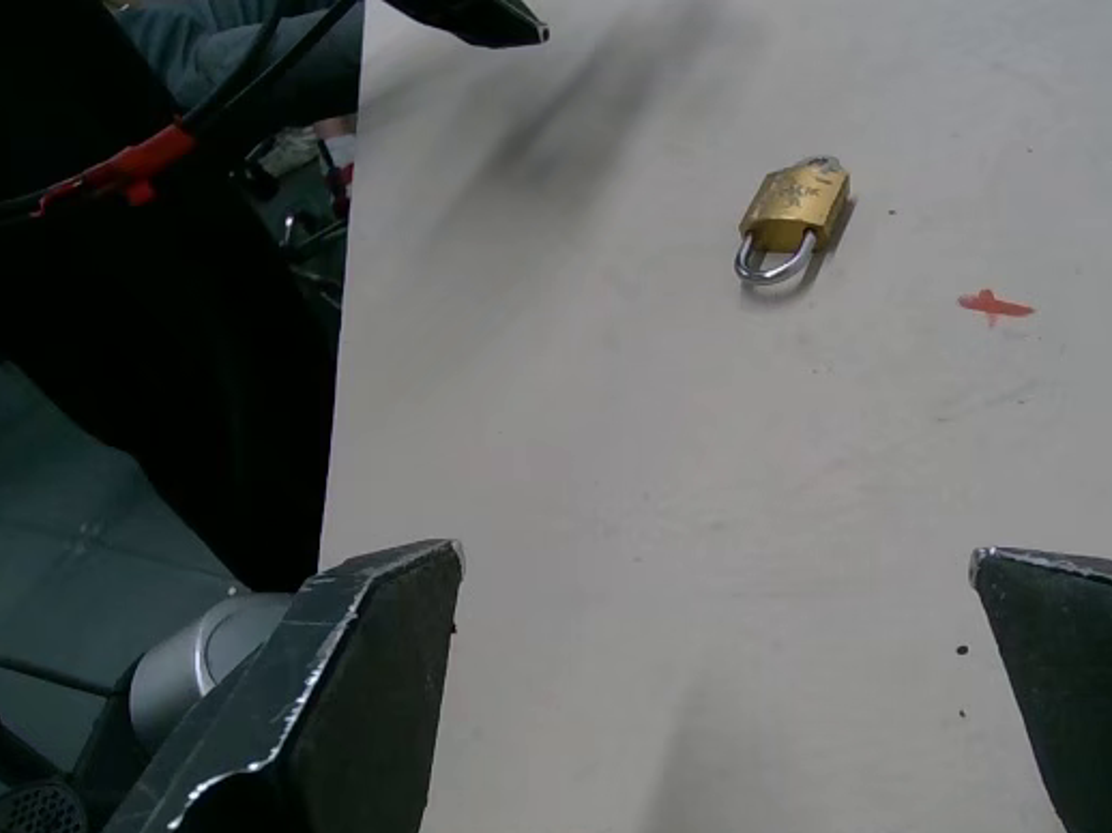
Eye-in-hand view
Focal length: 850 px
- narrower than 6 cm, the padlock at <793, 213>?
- Yes.
